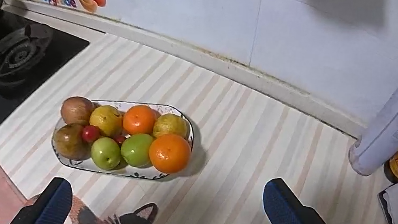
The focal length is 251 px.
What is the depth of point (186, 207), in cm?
39.1
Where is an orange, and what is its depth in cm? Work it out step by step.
Position in the image: (138, 119)
Edges: (122, 121), (157, 118)
Apparent size = √((157 - 122)² + (121 - 118)²) = 35 px
Real size ≈ 6.4 cm
Distance from the camera = focal length · real size / apparent size = 251 · 6.4 / 35 = 45.9 cm
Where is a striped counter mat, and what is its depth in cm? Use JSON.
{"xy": [250, 128], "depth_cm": 47.5}
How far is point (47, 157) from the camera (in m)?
0.464
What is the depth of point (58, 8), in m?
0.782
